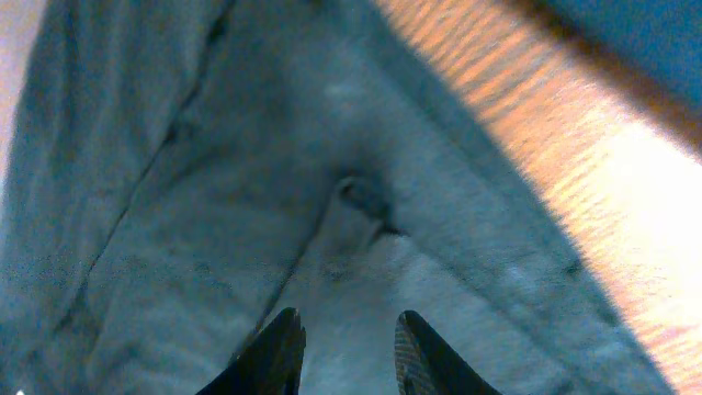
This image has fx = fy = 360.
the flat cloth located at x=274, y=198 offset from gripper (L/R) = Left by 30mm.
TCP to the flat cloth located at x=274, y=198 along tool axis = 58mm.
Up or down in image to aim the gripper at the flat cloth located at x=274, y=198 = Up.
